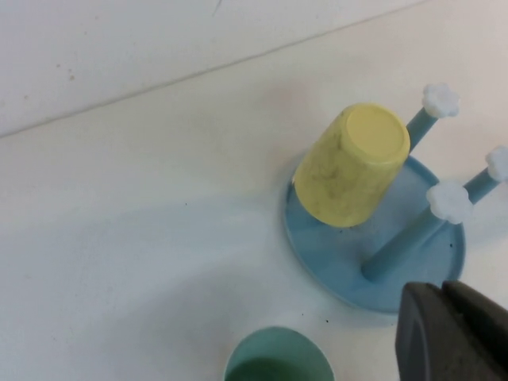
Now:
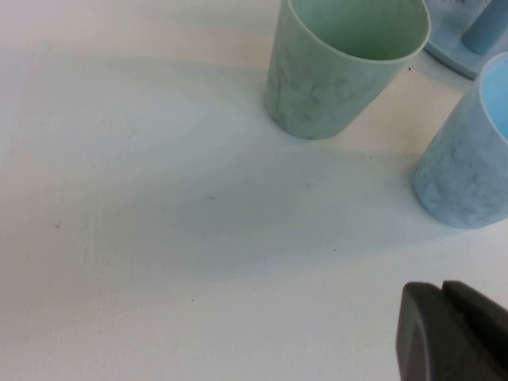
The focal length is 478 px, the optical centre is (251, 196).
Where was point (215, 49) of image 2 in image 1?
[164, 354]
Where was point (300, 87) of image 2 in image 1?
out of view
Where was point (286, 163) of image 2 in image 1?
out of view
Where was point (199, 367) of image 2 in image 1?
out of view
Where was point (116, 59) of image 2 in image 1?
out of view
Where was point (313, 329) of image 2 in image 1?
out of view
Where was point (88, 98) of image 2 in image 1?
out of view
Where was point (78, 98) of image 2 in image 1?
out of view
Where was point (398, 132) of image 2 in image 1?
out of view
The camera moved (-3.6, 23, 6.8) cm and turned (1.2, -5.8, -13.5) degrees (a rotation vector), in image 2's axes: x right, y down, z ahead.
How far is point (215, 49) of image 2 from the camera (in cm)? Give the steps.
Match in image 1: (164, 354)
Lens distortion: small
Corrected for the turn = (164, 354) rotated by (-1.2, 5.8, 13.5) degrees = (177, 343)
Disparity in y = 343 - 49 = 294 px
Pixels from centre = 343 - 196 = 147 px
Depth = (focal length * move down - pixels from centre * move ahead) / disparity = (478 * 23 - 147 * 6.8) / 294 = (10994 - 999.6) / 294 = 9994.4 / 294 = 34.0 cm
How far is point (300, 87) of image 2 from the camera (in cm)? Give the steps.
Match in image 1: out of view, so can't triangulate
Depth ~ 26.7 cm
